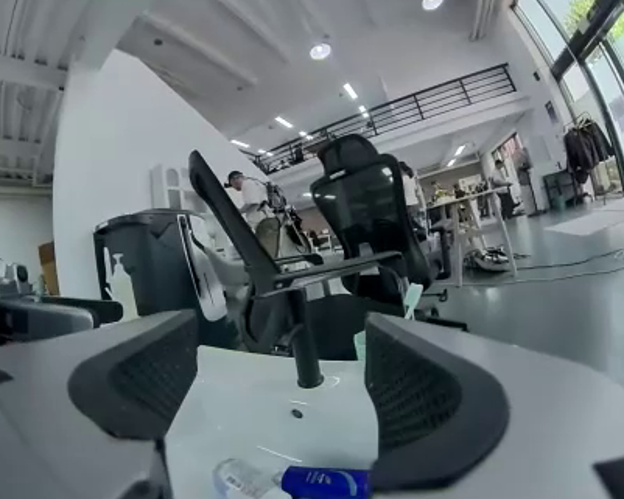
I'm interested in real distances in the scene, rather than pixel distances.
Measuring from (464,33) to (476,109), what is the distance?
2087mm

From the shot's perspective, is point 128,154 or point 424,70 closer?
point 128,154

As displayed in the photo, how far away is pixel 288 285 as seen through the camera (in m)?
0.49

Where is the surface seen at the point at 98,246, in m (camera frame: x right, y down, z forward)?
(-1.376, 0.043, 1.184)

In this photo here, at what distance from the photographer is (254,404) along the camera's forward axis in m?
0.36

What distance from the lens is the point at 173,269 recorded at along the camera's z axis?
1.28m

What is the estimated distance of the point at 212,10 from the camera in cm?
319.5

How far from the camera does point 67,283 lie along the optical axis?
1028 millimetres

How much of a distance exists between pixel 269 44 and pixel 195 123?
3747mm

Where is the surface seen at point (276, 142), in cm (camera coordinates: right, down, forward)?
(-114.0, -352.5, 711.3)

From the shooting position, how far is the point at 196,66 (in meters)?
4.50

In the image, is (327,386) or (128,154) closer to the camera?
(327,386)

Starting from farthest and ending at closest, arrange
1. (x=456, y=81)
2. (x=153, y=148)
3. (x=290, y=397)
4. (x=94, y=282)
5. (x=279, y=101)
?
(x=279, y=101)
(x=456, y=81)
(x=153, y=148)
(x=94, y=282)
(x=290, y=397)

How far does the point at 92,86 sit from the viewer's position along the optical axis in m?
1.04

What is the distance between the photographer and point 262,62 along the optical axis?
5.14 metres

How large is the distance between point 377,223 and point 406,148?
205.87 inches

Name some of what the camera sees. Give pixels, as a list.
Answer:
- blue bottle (324, 484)

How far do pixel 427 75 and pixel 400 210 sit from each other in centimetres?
587.9
